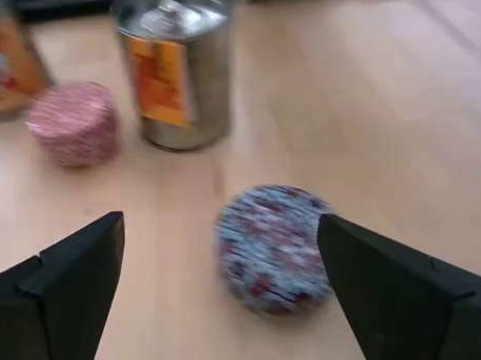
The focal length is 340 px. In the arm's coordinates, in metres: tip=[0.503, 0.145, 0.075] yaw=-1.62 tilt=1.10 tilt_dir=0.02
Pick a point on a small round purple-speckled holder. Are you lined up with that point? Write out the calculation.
Small round purple-speckled holder: at (271, 245)
Spot straight below the gripper: (234, 320)
Offset right in the image ≈ 0.020 m
Offset up in the image ≈ 0.020 m
Image right, in the arm's axes = (cos(yaw), sin(yaw)) = (cos(-1.62), sin(-1.62)) = (-0.049, -0.999)
Image up, in the arm's axes = (-sin(yaw), cos(yaw)) = (0.999, -0.049)
Move = offset right · image right + offset up · image up = 0.020 · (-0.049, -0.999) + 0.020 · (0.999, -0.049) = (0.019, -0.021) m
Target = tip + move = (0.503, 0.145) + (0.019, -0.021) = (0.522, 0.124) m
Length of the move = √(0.019² + (-0.021)²) = 0.028 m
Lined up (within 0.02 m)? 0.028 ≥ 0.02, so no
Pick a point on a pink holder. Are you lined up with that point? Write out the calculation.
Pink holder: at (75, 121)
Spot straight below the gripper: (234, 320)
Offset right in the image ≈ -0.095 m
Offset up in the image ≈ 0.118 m
Image right, in the arm's axes = (cos(yaw), sin(yaw)) = (cos(-1.62), sin(-1.62)) = (-0.049, -0.999)
Image up, in the arm's axes = (-sin(yaw), cos(yaw)) = (0.999, -0.049)
Move = offset right · image right + offset up · image up = -0.095 · (-0.049, -0.999) + 0.118 · (0.999, -0.049) = (0.123, 0.089) m
Target = tip + move = (0.503, 0.145) + (0.123, 0.089) = (0.626, 0.234) m
Length of the move = √(0.123² + 0.089²) = 0.152 m
Lined up (within 0.02 m)? 0.152 ≥ 0.02, so no
